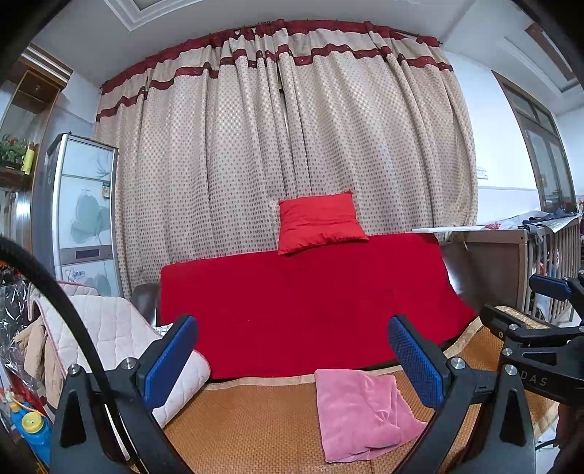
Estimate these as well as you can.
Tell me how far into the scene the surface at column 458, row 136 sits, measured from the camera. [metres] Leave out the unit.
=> 1.2
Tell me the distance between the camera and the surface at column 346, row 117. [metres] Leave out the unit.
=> 1.2
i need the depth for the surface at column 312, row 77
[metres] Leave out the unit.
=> 1.2
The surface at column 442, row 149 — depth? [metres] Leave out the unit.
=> 1.2
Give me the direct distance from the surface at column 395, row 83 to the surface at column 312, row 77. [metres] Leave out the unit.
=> 0.6
